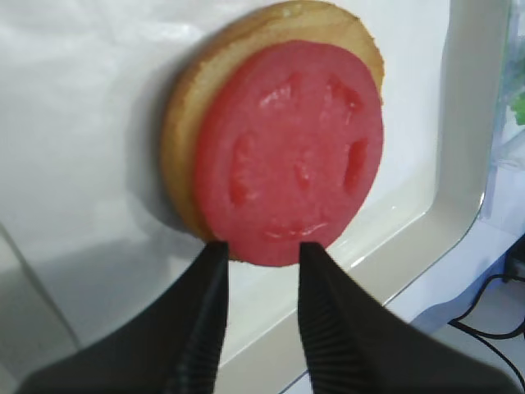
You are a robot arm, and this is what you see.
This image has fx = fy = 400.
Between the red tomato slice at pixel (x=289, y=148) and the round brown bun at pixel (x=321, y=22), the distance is 0.043 m.
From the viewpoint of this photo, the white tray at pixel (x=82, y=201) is 0.125 m away.
